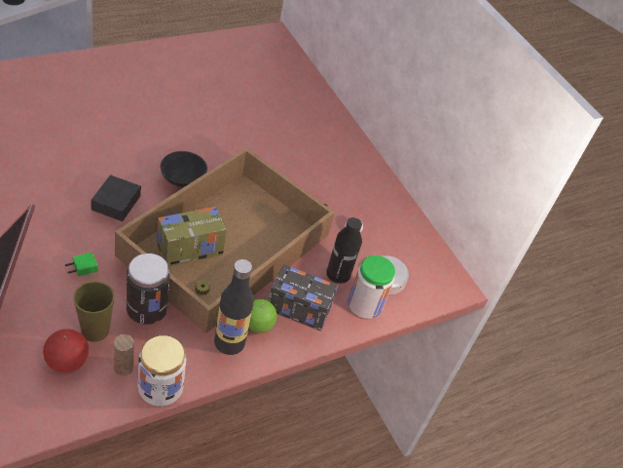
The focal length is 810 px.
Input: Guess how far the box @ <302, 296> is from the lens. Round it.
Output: 5 feet
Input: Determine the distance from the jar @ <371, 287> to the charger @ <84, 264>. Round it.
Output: 2 feet
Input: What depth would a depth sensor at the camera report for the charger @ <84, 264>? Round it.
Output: 5 feet
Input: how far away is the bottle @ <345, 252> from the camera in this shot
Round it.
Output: 5 feet
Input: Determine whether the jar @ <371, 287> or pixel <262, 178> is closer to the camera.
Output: The jar @ <371, 287>
